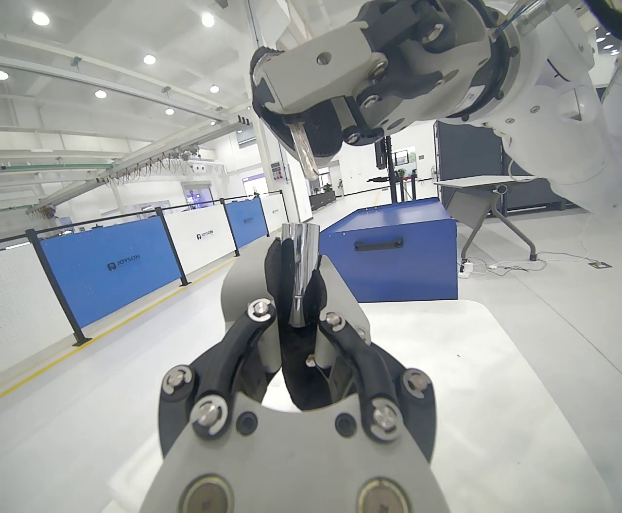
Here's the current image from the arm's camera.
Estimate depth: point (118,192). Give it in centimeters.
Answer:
519.8 cm or so.
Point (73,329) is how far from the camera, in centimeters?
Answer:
Looks like 224.4 cm.
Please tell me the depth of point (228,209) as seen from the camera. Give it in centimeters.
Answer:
It's roughly 463.9 cm from the lens.
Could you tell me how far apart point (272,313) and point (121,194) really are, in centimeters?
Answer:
They're about 669.6 cm apart.
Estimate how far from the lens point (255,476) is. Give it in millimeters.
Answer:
About 49 mm.
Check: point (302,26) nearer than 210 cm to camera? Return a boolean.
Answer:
False
